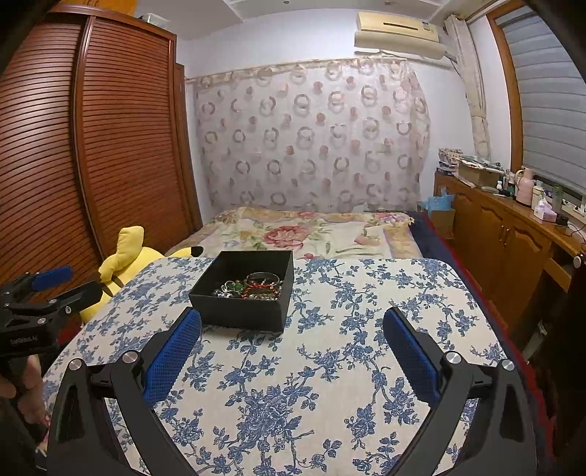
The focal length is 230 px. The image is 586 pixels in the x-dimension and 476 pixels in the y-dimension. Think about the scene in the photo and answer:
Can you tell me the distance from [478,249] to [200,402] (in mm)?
1737

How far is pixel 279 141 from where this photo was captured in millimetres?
1980

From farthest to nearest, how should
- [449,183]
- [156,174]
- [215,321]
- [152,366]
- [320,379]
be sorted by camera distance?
1. [449,183]
2. [156,174]
3. [215,321]
4. [320,379]
5. [152,366]

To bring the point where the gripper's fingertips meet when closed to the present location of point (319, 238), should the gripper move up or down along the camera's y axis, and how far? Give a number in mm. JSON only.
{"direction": "up", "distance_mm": 79}

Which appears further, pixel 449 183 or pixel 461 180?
pixel 449 183

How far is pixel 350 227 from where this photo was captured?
1.288 metres

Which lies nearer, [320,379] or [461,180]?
[320,379]

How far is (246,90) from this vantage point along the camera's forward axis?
70.00 inches

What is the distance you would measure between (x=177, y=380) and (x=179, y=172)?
1.340 m

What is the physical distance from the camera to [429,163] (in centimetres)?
182.0

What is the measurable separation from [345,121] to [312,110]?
313mm

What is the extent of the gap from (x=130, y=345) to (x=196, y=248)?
621mm

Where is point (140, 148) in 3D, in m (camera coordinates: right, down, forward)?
(-0.779, -0.504, 0.887)

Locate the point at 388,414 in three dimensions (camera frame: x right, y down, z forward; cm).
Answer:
(9.6, 16.6, 16.2)

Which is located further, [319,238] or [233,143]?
[233,143]

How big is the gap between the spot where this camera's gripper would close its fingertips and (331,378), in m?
0.143

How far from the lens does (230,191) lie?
2.272 metres

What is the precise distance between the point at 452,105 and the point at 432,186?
3.011 ft

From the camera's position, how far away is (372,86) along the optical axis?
1.588 m

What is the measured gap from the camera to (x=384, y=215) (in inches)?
55.08

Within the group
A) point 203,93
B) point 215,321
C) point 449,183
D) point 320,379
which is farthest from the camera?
point 203,93

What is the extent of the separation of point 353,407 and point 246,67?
2490 mm

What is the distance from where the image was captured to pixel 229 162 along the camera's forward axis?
2135 millimetres

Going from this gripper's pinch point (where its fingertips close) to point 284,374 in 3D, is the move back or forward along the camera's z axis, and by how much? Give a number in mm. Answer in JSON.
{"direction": "forward", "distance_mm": 97}

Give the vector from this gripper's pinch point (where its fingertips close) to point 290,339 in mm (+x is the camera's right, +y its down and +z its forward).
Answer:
(-2, 82, 143)

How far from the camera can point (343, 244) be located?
3.696ft

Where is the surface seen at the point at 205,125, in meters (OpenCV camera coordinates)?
(-0.895, -1.255, 1.974)
